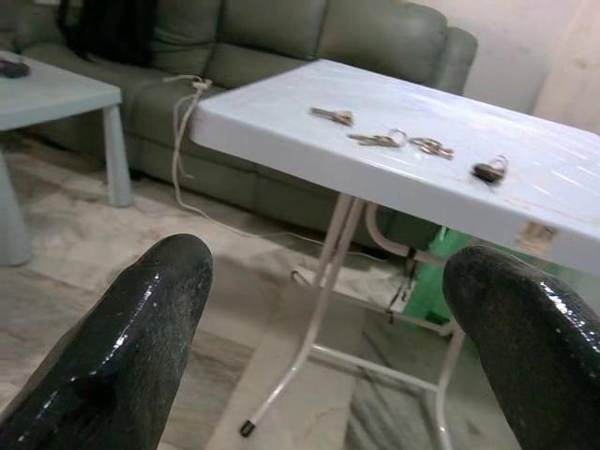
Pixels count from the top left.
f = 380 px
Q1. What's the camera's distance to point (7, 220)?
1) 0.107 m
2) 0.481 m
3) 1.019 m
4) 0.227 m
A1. 3

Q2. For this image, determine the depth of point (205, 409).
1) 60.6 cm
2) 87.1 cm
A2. 2

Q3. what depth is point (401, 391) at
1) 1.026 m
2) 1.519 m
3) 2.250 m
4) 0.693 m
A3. 1

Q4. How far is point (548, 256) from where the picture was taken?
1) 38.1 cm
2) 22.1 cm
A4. 1

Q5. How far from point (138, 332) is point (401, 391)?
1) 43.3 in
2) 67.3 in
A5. 1

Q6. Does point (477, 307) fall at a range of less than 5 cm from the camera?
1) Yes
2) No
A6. 2

